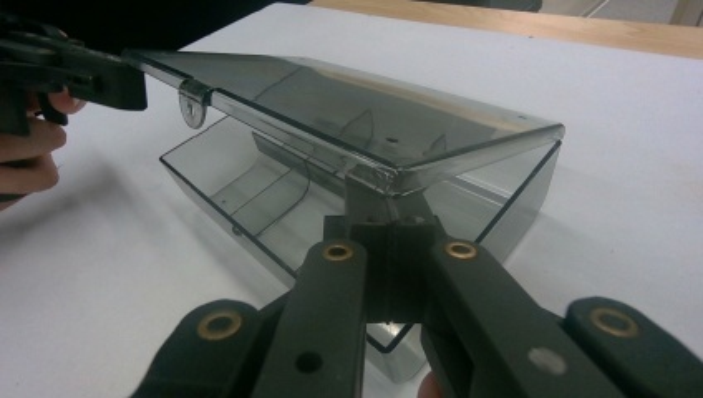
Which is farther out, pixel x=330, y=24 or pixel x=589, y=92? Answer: pixel x=330, y=24
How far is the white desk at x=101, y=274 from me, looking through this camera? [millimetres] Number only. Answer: 221
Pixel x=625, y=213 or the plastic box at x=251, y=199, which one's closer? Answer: pixel x=625, y=213
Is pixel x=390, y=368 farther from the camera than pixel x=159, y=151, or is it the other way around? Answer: pixel x=159, y=151
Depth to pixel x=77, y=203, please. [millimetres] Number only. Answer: 280
